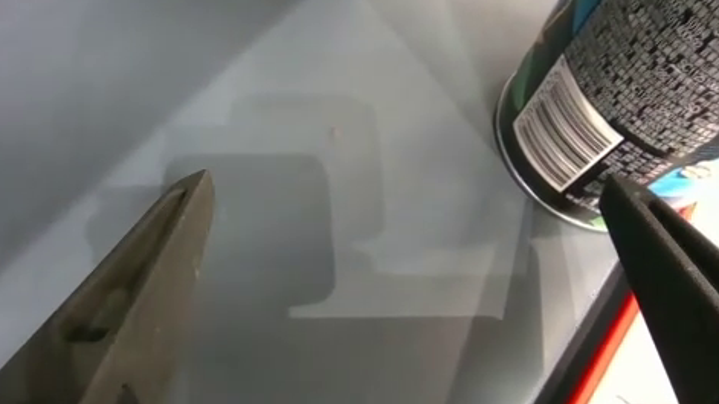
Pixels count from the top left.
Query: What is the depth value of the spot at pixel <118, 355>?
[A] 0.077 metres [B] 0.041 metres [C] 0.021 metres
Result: [A]
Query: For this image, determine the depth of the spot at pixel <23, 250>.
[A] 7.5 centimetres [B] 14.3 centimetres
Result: [B]
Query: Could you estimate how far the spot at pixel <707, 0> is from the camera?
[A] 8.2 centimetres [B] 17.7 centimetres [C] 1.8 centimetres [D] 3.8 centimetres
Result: [A]
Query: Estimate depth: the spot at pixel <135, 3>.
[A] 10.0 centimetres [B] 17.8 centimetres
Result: [B]
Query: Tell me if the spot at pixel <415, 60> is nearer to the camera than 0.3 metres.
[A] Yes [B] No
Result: [A]
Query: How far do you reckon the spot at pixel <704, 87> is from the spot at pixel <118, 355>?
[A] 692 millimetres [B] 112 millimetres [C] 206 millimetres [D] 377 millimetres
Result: [B]
